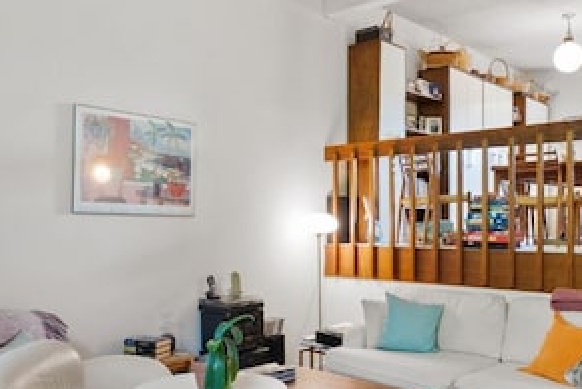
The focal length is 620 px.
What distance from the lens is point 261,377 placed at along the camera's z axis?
299cm

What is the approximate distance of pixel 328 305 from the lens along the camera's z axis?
18.0ft

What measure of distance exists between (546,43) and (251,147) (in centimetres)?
431

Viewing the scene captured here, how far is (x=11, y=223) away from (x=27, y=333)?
731 mm

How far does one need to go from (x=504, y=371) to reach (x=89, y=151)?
9.49 feet

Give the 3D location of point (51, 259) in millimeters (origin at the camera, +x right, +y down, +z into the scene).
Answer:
(-1443, 408, 3921)

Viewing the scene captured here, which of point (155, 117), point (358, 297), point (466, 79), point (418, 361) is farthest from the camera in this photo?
point (466, 79)

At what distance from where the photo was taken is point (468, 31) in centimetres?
701

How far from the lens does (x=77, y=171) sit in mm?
4035

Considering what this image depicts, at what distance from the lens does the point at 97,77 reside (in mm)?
4176

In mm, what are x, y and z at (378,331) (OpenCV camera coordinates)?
(618, 963, 4230)

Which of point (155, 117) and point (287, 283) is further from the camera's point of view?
point (287, 283)

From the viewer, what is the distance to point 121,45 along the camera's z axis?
430 cm

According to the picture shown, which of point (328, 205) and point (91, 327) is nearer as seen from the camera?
point (91, 327)

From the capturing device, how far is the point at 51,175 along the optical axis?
3.95 m

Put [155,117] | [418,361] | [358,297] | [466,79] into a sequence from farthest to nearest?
[466,79]
[358,297]
[155,117]
[418,361]

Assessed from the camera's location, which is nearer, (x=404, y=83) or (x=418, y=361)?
(x=418, y=361)

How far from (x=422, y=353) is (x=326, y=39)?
308 centimetres

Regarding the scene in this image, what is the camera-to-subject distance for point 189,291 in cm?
463

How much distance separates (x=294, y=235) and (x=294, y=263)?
0.24 m

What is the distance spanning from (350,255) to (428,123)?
1968 millimetres

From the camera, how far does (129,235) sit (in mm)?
4307

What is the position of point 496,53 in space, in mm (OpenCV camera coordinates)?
(2633, -1789, 7783)
